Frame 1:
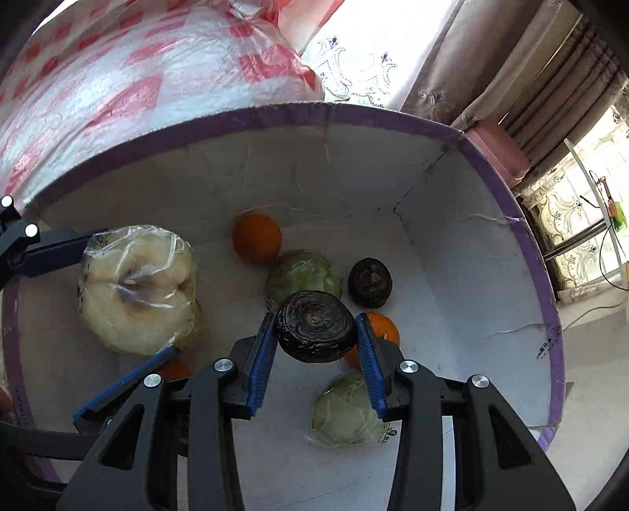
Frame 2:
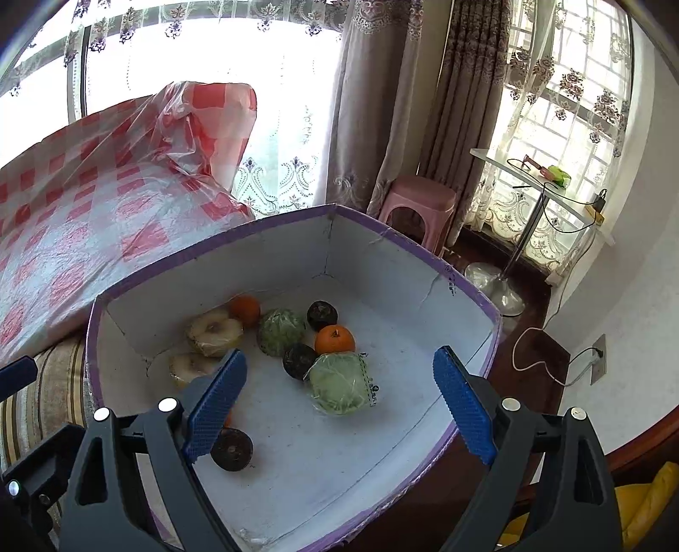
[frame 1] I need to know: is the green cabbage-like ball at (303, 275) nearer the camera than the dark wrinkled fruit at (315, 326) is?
No.
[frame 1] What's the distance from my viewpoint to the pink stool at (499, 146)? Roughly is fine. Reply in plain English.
25 inches.
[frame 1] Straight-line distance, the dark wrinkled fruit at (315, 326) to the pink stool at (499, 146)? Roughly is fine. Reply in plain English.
They're about 38 inches apart.
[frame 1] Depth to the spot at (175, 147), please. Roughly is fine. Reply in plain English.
The spot at (175, 147) sits about 4 inches away.
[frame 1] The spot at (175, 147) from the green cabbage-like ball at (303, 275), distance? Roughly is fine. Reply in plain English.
approx 4 inches
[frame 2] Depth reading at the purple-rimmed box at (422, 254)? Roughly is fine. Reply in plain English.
11 inches.
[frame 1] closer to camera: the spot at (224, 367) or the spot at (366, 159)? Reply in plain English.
Pretty sure it's the spot at (224, 367).
